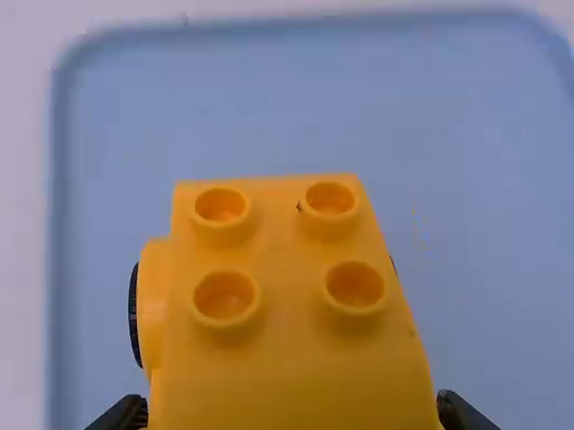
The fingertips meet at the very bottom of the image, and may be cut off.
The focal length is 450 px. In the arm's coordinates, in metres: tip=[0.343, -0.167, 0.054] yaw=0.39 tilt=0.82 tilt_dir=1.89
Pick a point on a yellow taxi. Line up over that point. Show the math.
Yellow taxi: at (298, 398)
Going straight down, the gripper lands at: (289, 419)
Offset right in the image ≈ -0.001 m
Offset up in the image ≈ 0.002 m
Image right, in the arm's axes = (cos(yaw), sin(yaw)) = (cos(0.39), sin(0.39)) = (0.925, 0.380)
Image up, in the arm's axes = (-sin(yaw), cos(yaw)) = (-0.380, 0.925)
Move = offset right × image right + offset up × image up = -0.001 × (0.925, 0.380) + 0.002 × (-0.380, 0.925) = (-0.002, 0.001) m
Goal = tip + move = (0.343, -0.167) + (-0.002, 0.001) = (0.341, -0.166) m
Distance to move = √((-0.002)² + 0.001²) = 0.002 m
Already lined up (within 0.02 m)? 0.002 < 0.02, so yes
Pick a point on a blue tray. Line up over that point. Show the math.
Blue tray: at (488, 182)
Going straight down, the gripper lands at: (289, 419)
Offset right in the image ≈ 0.109 m
Offset up in the image ≈ 0.113 m
Image right, in the arm's axes = (cos(yaw), sin(yaw)) = (cos(0.39), sin(0.39)) = (0.925, 0.380)
Image up, in the arm's axes = (-sin(yaw), cos(yaw)) = (-0.380, 0.925)
Move = offset right × image right + offset up × image up = 0.109 × (0.925, 0.380) + 0.113 × (-0.380, 0.925) = (0.058, 0.146) m
Goal = tip + move = (0.343, -0.167) + (0.058, 0.146) = (0.401, -0.021) m
Distance to move = √(0.058² + 0.146²) = 0.157 m
Already lined up (within 0.02 m)? 0.157 ≥ 0.02, so no
